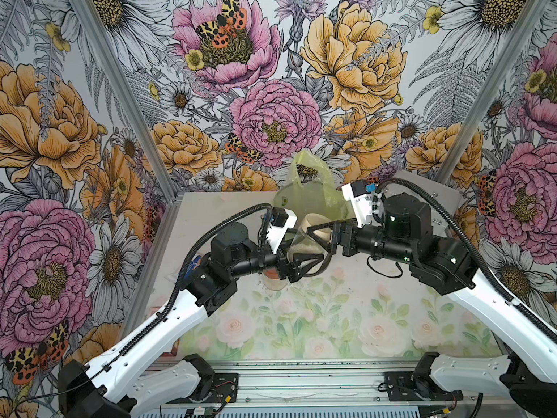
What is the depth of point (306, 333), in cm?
85.3
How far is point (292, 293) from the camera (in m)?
0.94
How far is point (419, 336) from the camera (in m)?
0.85
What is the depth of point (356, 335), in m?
0.85
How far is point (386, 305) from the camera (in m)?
0.91
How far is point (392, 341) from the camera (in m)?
0.84
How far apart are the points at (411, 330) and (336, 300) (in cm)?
24.7
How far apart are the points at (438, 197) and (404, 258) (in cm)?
64.4
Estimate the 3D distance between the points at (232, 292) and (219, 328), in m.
0.40
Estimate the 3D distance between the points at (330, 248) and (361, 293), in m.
0.49
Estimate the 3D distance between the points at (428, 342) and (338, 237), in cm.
57.2
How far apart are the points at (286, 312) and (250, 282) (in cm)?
16.5
